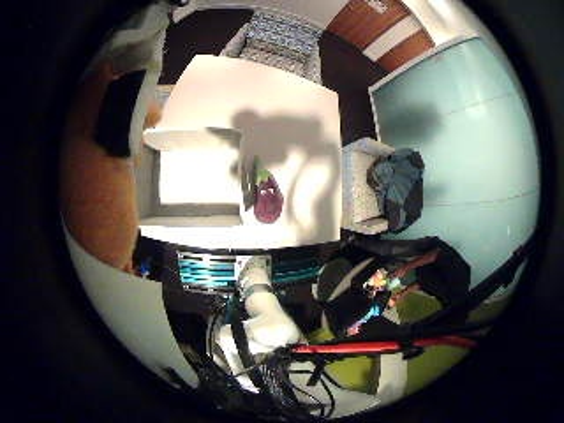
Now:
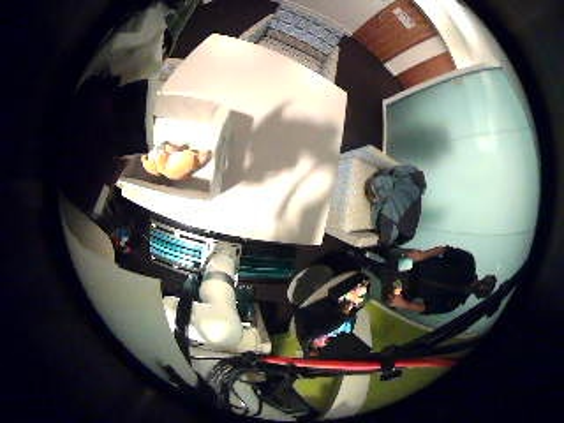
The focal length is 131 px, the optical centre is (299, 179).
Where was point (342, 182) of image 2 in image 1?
[346, 176]
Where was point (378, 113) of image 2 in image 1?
[366, 102]
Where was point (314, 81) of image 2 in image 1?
[304, 86]
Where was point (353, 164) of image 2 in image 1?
[352, 157]
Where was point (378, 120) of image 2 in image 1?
[367, 109]
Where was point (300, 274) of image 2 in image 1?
[320, 271]
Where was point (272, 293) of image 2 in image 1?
[300, 294]
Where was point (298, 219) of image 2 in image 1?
[316, 220]
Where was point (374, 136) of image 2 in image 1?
[366, 124]
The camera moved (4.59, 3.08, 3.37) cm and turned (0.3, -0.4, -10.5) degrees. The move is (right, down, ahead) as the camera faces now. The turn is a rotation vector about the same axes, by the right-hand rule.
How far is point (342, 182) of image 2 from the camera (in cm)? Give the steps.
In image 1: (346, 176)
Lens distortion: small
With the camera's turn undone = (346, 176) rotated by (-0.3, 0.4, 10.5) degrees = (347, 185)
Disparity in x = 347 - 342 = 5 px, too small to triangulate
Depth by eye ≈ 114.0 cm
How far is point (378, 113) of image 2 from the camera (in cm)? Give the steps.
In image 1: (366, 102)
Lens distortion: too large to triangulate
Depth by eye ≈ 216.2 cm
